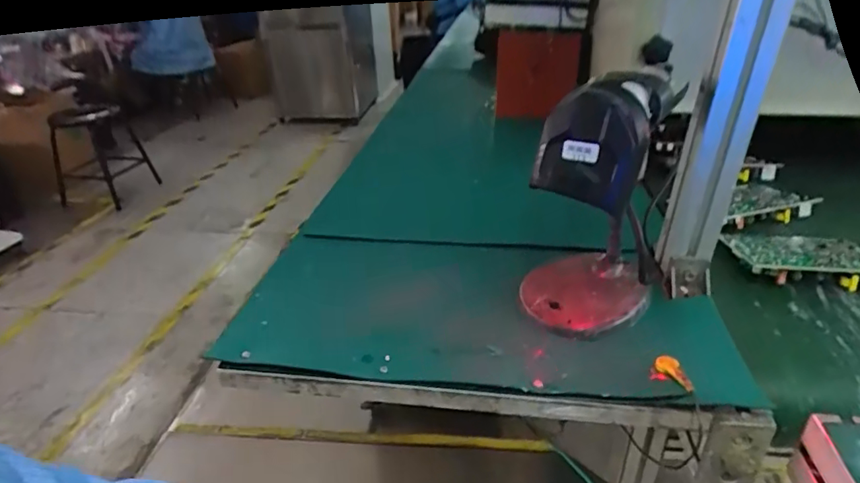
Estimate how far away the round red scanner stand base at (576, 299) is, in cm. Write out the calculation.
Endpoints: (523, 309), (637, 272)
Physical span ≈ 11.8 cm
Span in the image = √((637 − 523)² + (309 − 272)²) = 120 px
Focal length ≈ 520 px
Depth = focal length × physical span ÷ span in the image = 520 × 11.8 ÷ 120 = 51.1 cm
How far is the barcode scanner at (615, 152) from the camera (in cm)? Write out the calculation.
Endpoints: (642, 71), (574, 200)
Physical span ≈ 11.7 cm
Span in the image = √((642 − 574)² + (200 − 71)²) = 146 px
Depth = focal length × physical span ÷ span in the image = 520 × 11.7 ÷ 146 = 41.7 cm
